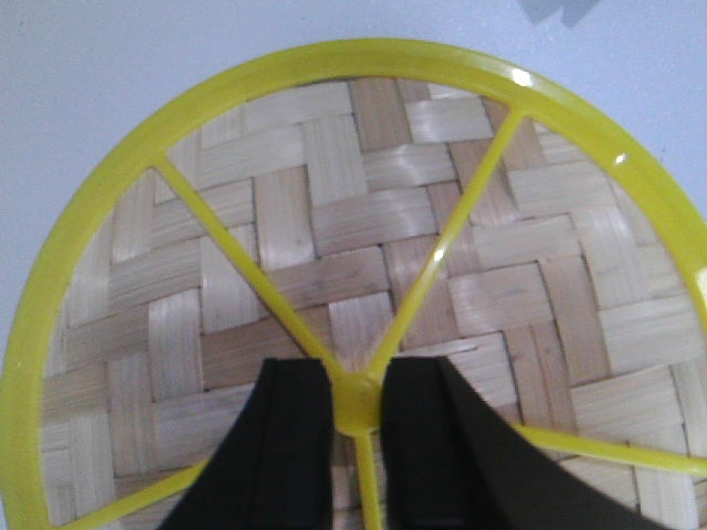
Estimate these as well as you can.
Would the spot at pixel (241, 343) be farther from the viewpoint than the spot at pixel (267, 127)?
no
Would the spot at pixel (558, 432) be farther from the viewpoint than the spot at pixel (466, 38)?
no
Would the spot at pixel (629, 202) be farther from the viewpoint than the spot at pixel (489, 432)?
yes
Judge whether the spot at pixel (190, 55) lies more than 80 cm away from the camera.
no
